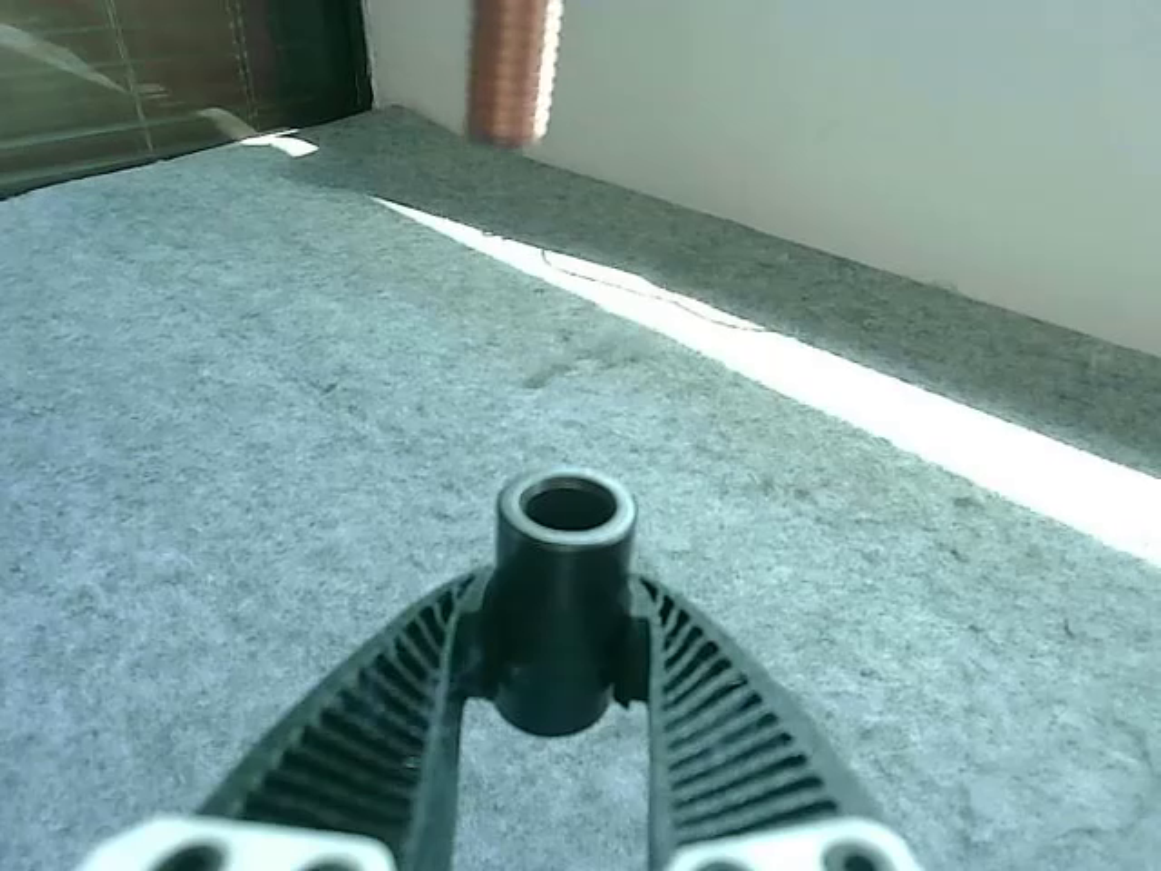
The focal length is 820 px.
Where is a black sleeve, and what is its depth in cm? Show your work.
Position in the image: (565, 597)
Edges: (538, 733), (575, 471)
Size in pixels = sqrt((575 - 538)^2 + (733 - 471)^2) = 265 px
Actual size: about 3.9 cm
Distance = focal length * actual size / size in pixels = 820 * 3.9 / 265 = 12.1 cm
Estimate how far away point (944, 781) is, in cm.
22.9
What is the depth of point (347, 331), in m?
0.425
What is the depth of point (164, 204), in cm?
56.1
